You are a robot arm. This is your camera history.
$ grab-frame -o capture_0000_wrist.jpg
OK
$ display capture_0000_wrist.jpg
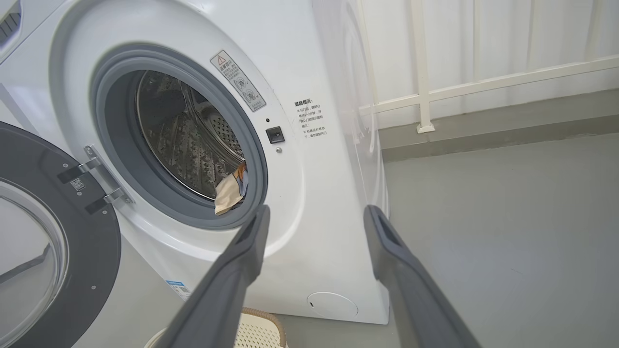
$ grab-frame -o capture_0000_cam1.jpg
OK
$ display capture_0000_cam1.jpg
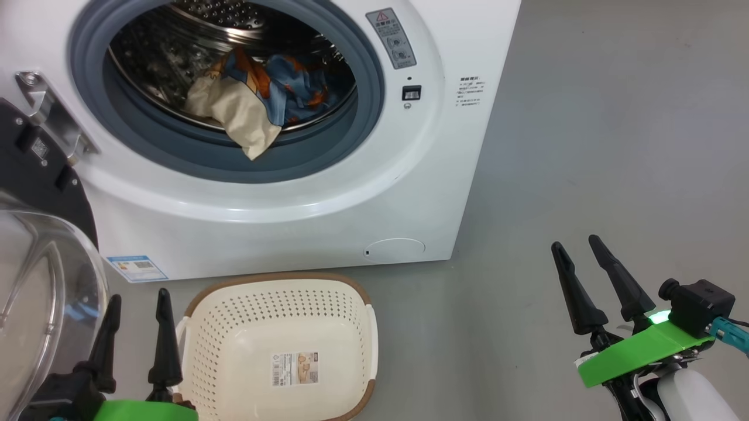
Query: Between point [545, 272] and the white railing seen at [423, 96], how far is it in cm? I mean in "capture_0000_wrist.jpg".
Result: 68.3
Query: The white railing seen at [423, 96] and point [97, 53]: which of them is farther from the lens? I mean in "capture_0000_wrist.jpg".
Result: white railing seen at [423, 96]
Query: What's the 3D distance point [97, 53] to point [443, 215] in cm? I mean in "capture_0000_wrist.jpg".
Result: 82.9
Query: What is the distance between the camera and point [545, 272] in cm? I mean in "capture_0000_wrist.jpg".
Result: 46.1
